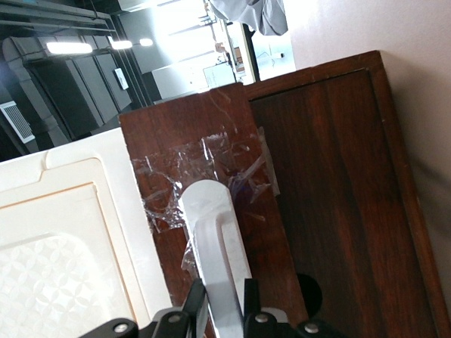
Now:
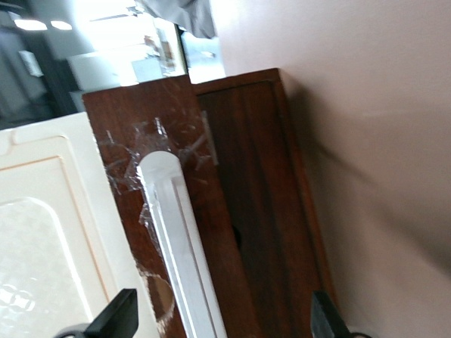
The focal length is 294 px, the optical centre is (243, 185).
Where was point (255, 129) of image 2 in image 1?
[344, 141]
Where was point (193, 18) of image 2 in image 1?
[262, 15]
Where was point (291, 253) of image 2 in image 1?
[396, 319]
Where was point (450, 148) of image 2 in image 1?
out of view
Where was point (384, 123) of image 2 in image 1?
out of view
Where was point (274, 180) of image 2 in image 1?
[371, 213]
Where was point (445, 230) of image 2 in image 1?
out of view
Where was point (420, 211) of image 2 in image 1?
out of view
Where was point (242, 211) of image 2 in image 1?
[324, 256]
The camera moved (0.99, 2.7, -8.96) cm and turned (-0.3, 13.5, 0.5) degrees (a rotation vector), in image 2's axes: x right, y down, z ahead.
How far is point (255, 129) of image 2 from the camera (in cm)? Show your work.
Match in image 1: (344, 141)
Lens distortion: small
Corrected for the turn = (344, 141) rotated by (0.3, -13.5, -0.5) degrees = (271, 141)
Shift in x = 271 - 255 = 16 px
Pixels from centre = 271 - 243 = 28 px
Depth = (focal length * move right - pixels from centre * move ahead) / shift = (294 * 0.99 - 28 * (-8.96)) / 16 = (291.06 - (-250.88)) / 16 = 541.94 / 16 = 33.9 cm
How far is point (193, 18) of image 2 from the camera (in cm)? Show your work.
Match in image 1: (262, 15)
Lens distortion: small
Corrected for the turn = (262, 15) rotated by (0.3, -13.5, -0.5) degrees = (191, 11)
Shift in y = 11 - 18 = -7 px, too small to triangulate
Estimated depth: about 99.4 cm
